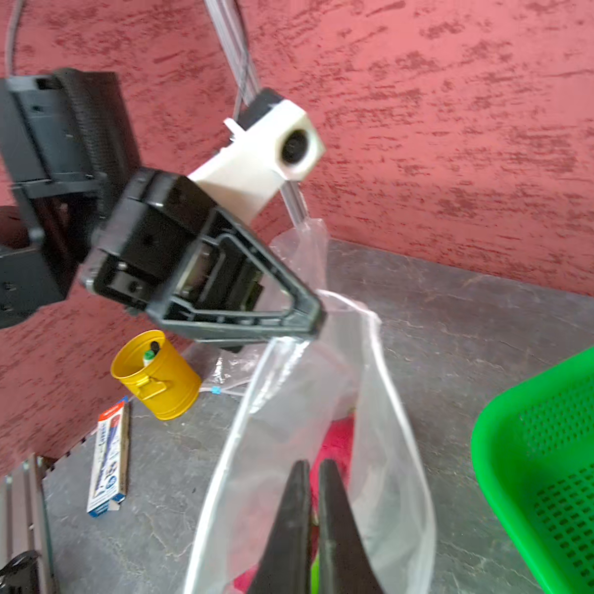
how far is the basket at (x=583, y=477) off the gripper centerline, left or right (inches)?
Answer: right 10.3
How far should the end effector advance along its axis to be level with the basket (inches)? Just the number.
Answer: 6.1
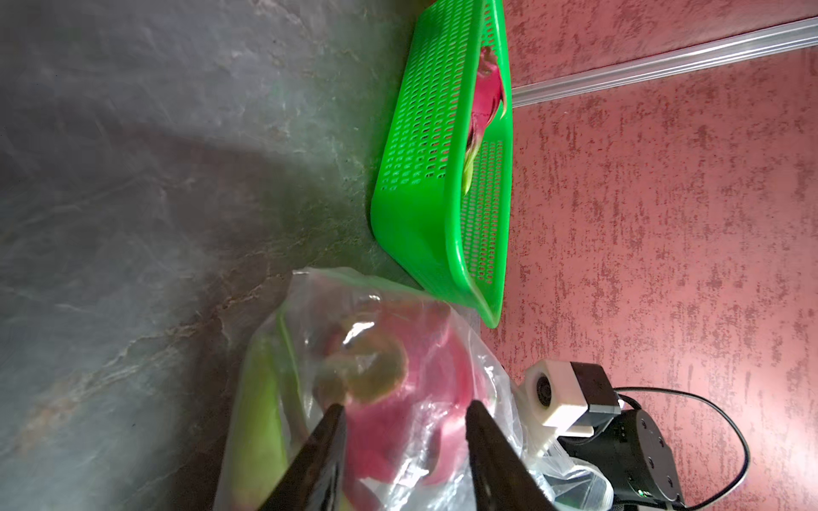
how far is the basket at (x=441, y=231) off the gripper centerline, left or right (inches)?
Answer: right 1.0
How far should the end effector advance along its axis to be level with the basket (inches)? Just the number.
Answer: 5.2
